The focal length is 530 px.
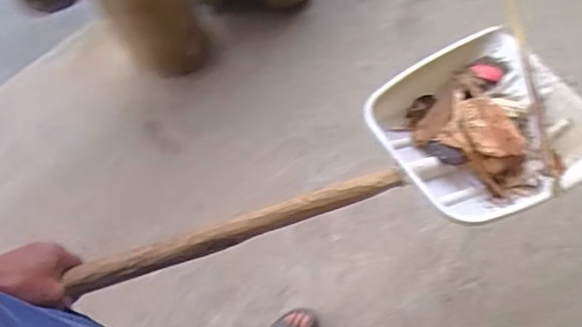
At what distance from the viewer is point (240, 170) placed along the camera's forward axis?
1662 mm

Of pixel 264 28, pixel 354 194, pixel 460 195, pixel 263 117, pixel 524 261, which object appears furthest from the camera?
pixel 264 28

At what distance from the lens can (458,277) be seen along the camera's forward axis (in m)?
1.356

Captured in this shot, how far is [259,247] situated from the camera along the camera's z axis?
1.464 metres

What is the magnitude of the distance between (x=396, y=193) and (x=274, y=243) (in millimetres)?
359

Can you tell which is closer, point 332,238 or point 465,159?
point 465,159

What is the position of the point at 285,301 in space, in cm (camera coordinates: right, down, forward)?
(-1.4, 36.4, 140.2)

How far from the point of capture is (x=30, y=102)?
177.6 centimetres

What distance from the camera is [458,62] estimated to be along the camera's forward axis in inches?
42.93

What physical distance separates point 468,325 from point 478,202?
503 mm

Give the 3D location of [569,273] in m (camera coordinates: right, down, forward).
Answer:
(0.720, 0.284, 1.292)

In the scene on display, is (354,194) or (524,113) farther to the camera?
(524,113)

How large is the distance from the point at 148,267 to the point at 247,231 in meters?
0.138

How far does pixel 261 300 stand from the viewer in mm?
1405

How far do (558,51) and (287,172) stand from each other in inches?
36.49

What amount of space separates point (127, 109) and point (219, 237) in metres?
1.132

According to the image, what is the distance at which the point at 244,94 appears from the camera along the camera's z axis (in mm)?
1722

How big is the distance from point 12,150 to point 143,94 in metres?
0.422

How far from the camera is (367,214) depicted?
1.444 meters

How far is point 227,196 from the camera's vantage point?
1.665 metres

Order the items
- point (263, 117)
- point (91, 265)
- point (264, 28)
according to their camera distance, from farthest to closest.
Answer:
point (264, 28)
point (263, 117)
point (91, 265)

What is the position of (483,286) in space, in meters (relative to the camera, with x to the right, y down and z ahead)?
(0.504, 0.323, 1.333)

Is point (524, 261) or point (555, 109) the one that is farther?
point (524, 261)
